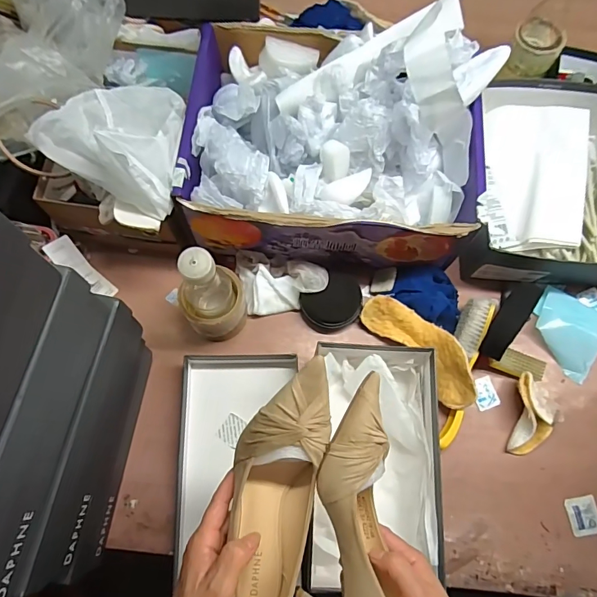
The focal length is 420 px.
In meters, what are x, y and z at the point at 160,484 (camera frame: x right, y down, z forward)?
(-0.191, 0.259, 0.548)

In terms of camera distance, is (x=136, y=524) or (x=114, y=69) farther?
(x=114, y=69)

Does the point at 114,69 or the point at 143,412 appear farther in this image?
the point at 114,69

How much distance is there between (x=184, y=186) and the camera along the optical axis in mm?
565

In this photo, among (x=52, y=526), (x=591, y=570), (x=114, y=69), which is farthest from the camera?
(x=114, y=69)

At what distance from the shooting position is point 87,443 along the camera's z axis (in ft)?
1.412

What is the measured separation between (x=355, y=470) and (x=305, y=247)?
357 millimetres

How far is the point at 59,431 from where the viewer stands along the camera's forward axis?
38.4 cm

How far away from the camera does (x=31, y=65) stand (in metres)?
0.561

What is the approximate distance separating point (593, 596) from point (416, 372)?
0.367 metres

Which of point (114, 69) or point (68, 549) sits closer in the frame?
point (68, 549)

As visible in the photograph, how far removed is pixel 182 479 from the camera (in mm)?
532

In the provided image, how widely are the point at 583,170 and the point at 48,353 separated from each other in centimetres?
79.0

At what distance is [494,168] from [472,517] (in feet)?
1.778

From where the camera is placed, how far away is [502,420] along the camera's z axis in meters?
0.600

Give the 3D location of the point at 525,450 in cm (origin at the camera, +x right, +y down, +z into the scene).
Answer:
(31.7, 21.6, 56.9)

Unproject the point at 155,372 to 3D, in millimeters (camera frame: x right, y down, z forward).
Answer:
(-218, 115, 621)

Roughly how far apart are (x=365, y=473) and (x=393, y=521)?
0.801 ft

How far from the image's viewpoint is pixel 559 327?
63.0 cm

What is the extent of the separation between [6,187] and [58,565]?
47.7 centimetres

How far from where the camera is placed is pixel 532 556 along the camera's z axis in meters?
0.525

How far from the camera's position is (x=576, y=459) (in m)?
0.579

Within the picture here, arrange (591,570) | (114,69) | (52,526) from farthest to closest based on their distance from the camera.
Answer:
1. (114,69)
2. (591,570)
3. (52,526)
